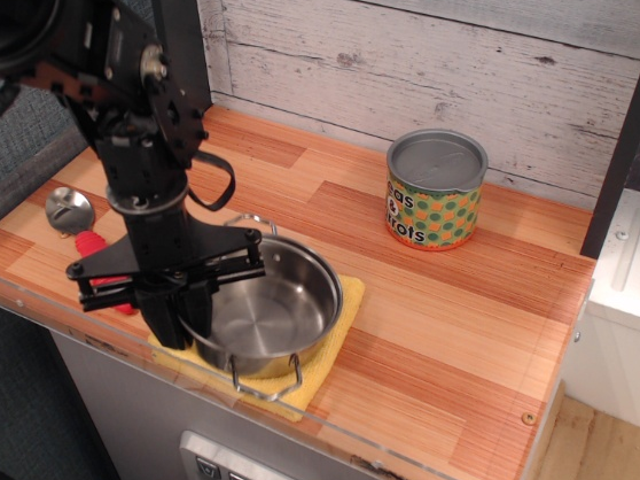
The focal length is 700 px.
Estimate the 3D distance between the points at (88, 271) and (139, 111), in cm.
9.2
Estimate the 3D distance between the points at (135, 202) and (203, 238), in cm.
5.5
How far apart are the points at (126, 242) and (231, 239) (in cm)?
5.7
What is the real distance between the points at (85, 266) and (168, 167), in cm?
8.0
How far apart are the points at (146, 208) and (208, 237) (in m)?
0.057
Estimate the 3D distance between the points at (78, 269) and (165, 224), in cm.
5.8
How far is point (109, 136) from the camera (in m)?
0.315
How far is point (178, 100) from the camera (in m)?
0.315
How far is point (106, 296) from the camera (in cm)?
37.9
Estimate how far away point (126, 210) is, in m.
0.330
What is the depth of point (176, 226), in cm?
35.1
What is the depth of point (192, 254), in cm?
36.9
